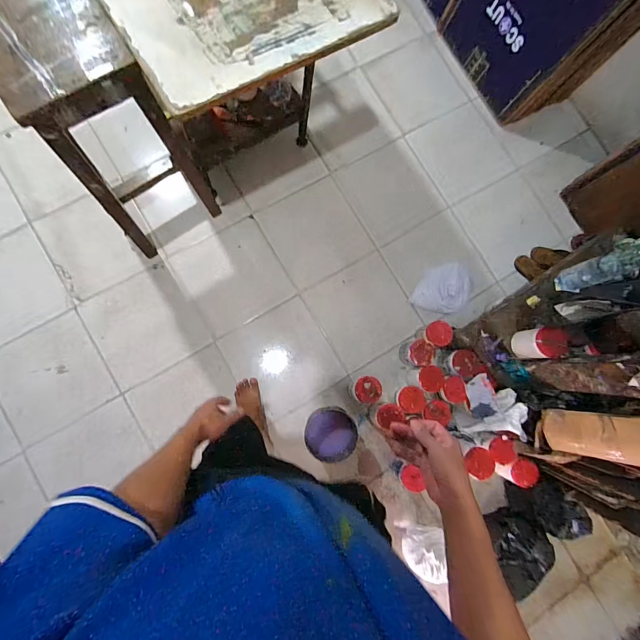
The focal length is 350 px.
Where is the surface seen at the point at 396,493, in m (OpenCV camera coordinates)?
(0.313, 0.715, 1.453)

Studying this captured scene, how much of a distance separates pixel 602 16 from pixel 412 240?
1.005 metres

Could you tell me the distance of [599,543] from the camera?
5.340 ft

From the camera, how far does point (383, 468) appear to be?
1.469 meters

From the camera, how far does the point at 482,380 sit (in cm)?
142.5

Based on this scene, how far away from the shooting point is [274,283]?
1.546 m

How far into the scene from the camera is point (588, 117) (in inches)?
71.65

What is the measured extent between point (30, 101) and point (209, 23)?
16.73 inches

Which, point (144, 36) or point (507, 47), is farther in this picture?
point (507, 47)

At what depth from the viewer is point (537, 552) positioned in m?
1.294

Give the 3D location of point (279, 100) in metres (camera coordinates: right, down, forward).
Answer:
(-0.161, -0.876, 1.411)

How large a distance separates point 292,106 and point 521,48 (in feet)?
3.379

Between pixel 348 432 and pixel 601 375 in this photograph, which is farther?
pixel 348 432

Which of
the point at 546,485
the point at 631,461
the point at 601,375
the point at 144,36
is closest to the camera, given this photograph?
the point at 144,36

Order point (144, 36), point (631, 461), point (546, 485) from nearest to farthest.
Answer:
point (144, 36) < point (631, 461) < point (546, 485)

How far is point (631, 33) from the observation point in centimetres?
145.3

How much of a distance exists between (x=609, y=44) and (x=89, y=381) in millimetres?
2540

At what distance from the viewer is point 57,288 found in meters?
1.443

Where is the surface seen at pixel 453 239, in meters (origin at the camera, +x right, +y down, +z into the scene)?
(0.623, -0.375, 1.652)

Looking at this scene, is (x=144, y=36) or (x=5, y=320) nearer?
(x=144, y=36)

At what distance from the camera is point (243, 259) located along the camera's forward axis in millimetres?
1536

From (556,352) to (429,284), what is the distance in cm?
56.4

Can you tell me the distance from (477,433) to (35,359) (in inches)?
71.72
